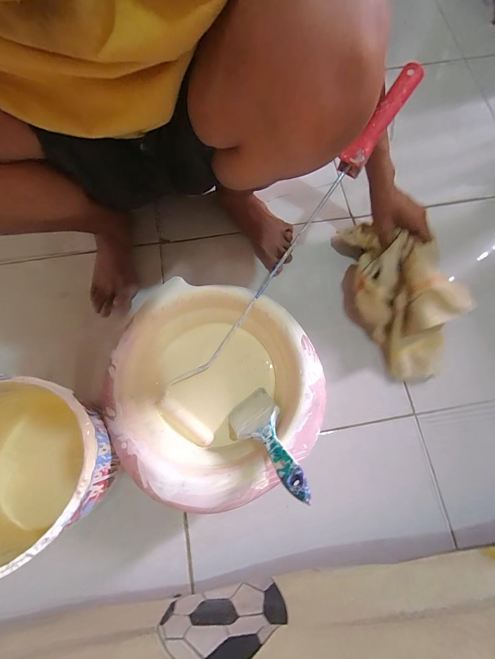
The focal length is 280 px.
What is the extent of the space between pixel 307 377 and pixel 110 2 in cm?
36.9

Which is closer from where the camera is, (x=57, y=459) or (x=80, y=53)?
(x=80, y=53)

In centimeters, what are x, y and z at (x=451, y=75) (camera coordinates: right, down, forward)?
(64.8, -80.6, 87.5)

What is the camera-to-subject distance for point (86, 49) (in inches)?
6.44

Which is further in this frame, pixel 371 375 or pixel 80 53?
pixel 371 375

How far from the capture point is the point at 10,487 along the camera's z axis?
39.5 cm

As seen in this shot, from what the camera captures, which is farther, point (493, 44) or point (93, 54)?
point (493, 44)

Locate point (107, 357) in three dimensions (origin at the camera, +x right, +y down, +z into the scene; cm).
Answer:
(-36.4, 7.3, 71.6)

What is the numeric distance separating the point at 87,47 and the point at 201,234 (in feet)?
1.292

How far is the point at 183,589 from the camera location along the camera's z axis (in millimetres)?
406

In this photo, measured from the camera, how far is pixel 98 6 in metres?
0.152

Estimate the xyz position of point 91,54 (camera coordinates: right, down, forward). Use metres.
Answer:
(-0.094, -0.166, 0.166)

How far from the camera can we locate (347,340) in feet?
1.728

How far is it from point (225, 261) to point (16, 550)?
1.754 ft

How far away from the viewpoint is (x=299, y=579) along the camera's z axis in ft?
1.161

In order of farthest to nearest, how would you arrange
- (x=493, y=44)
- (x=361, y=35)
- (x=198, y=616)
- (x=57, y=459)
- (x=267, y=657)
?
(x=493, y=44), (x=57, y=459), (x=198, y=616), (x=267, y=657), (x=361, y=35)

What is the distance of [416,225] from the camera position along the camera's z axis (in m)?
0.435

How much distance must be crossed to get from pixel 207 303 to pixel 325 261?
272 millimetres

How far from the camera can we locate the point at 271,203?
579mm

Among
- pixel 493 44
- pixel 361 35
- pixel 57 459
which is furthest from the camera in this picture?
pixel 493 44

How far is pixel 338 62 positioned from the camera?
153mm

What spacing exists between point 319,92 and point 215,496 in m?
0.397

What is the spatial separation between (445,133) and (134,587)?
1436 millimetres
